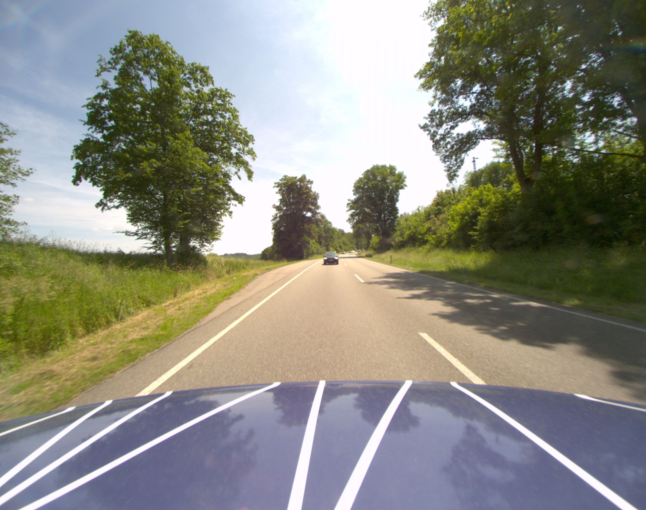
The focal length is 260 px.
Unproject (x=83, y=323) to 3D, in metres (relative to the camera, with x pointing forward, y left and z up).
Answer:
(6.56, 6.16, -1.75)

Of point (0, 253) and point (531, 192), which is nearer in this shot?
point (0, 253)

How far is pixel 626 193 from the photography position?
1295 centimetres

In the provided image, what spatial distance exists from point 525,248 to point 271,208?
57635 mm

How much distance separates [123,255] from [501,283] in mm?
19047

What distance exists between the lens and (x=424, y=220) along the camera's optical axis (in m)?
39.0

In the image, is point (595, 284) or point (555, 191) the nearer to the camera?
point (595, 284)

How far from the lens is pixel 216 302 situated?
831cm

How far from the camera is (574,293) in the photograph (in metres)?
8.36

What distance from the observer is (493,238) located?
67.9 ft

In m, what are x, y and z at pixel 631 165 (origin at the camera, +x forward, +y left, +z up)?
(14.28, -17.24, 5.01)

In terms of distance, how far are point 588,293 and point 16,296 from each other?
1510 centimetres

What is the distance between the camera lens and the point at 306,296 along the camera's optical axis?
376 inches

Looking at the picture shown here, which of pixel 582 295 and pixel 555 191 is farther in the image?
pixel 555 191

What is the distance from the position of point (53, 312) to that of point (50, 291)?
104 cm

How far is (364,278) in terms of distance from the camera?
14.7 meters

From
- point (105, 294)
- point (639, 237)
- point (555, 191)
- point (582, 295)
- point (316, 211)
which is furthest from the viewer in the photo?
point (316, 211)

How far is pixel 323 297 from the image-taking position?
368 inches

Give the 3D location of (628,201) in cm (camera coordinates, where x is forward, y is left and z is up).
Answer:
(1169, -1396, 244)

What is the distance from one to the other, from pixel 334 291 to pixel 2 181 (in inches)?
420

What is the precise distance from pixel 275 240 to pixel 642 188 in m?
54.7

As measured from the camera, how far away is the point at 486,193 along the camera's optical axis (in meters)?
20.9

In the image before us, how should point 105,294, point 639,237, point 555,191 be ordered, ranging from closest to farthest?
point 105,294 < point 639,237 < point 555,191
